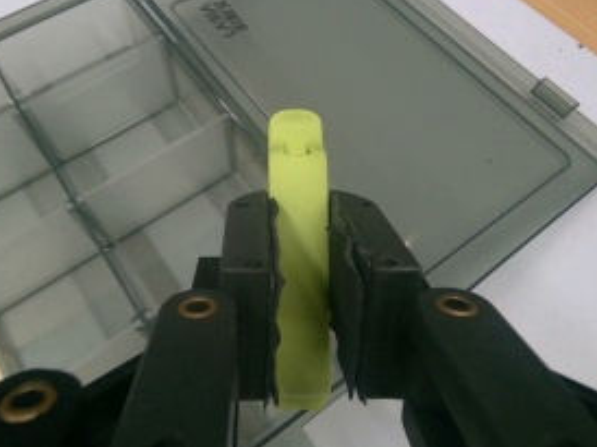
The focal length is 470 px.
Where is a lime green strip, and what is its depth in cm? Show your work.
Position in the image: (297, 188)
Edge pixels: (297, 109), (301, 408)
Size in pixels = √((301 - 297)² + (408 - 109)²) = 299 px
True size ≈ 5.7 cm
Distance from the camera = focal length × true size / size in pixels = 470 × 5.7 / 299 = 9.0 cm
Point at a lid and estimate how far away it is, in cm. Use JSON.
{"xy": [310, 29], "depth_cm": 24.2}
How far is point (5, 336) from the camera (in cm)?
17.9
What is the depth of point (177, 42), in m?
0.192
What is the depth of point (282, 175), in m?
0.092
